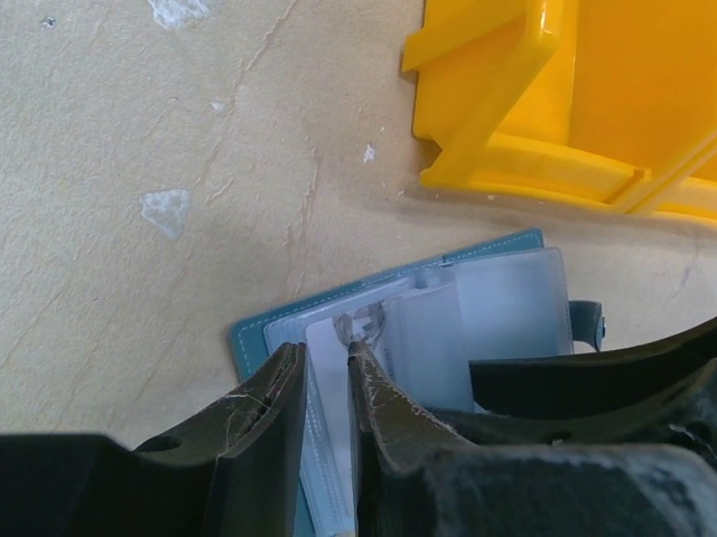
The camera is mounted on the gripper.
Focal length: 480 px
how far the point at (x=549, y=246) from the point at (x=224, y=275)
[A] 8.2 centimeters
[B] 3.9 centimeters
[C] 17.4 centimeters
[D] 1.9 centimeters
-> C
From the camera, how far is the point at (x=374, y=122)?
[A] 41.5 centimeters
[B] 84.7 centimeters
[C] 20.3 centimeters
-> C
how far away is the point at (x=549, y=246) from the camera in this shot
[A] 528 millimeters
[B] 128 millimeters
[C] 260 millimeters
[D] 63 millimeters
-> C
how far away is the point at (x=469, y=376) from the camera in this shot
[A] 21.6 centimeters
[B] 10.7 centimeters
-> A
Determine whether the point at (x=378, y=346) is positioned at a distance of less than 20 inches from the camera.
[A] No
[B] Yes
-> B
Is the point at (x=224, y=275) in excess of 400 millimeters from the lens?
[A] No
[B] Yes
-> A
